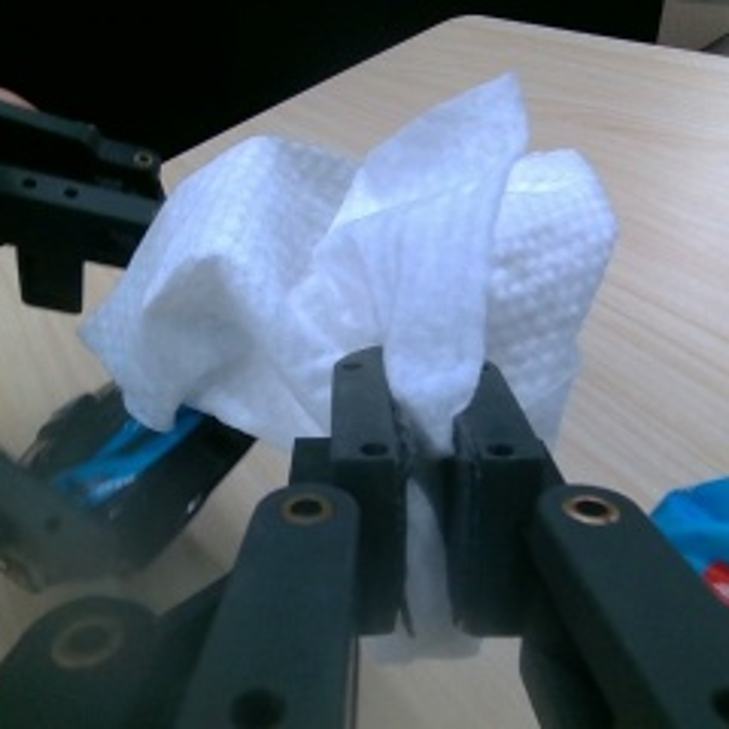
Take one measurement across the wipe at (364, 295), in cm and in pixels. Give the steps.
Actual span ≈ 10.7 cm
Edges: (104, 360), (614, 234)
Apparent span = √((614 − 104)² + (360 − 234)²) = 525 px
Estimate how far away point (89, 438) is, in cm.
15.5
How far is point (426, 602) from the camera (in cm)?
8.8
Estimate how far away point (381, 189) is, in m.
0.12
